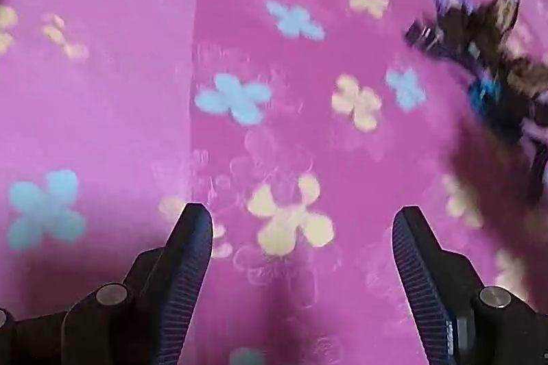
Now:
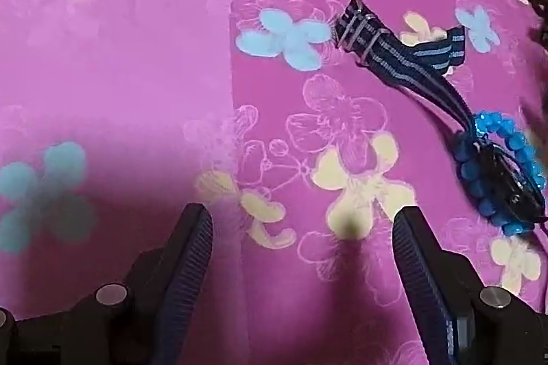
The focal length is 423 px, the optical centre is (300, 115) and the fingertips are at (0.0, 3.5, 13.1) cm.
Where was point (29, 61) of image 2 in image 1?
[35, 105]
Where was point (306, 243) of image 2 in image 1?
[241, 255]
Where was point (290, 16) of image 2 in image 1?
[239, 79]
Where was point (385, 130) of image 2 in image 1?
[310, 172]
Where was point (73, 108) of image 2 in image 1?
[68, 144]
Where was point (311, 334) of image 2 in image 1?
[245, 326]
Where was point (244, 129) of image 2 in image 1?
[197, 167]
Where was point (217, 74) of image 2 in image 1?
[178, 125]
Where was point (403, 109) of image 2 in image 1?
[328, 155]
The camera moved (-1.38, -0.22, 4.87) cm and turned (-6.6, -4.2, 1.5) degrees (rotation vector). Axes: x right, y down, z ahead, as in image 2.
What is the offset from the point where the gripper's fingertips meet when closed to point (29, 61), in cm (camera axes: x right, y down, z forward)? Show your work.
Match in image 1: (35, 105)
Lens distortion: too large to triangulate
Estimated depth ≈ 13.2 cm
Right of the camera ≈ -10.0 cm
Down from the camera ≈ -2.0 cm
From the fingertips = (right, down, depth) - fingertips = (-10.0, -2.0, 13.2) - (0.0, 3.5, 13.1) = (-10.0, -5.5, 0.1) cm
Is that point where the fingertips would close? no
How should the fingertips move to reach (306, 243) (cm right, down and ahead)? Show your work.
Match in image 1: (241, 255)
Lens distortion: too large to triangulate
Estimated depth ≈ 14.2 cm
Right of the camera = (x - centre x) · depth / focal length = (306 - 300) · 14.2 / 423 = 0.2 cm
Down from the camera = (y - centre y) · depth / focal length = (243 - 115) · 14.2 / 423 = 4.3 cm
From the fingertips = (right, down, depth) - fingertips = (0.2, 4.3, 14.2) - (0.0, 3.5, 13.1) = (0.2, 0.8, 1.1) cm
Is that point where the fingertips would close? maybe
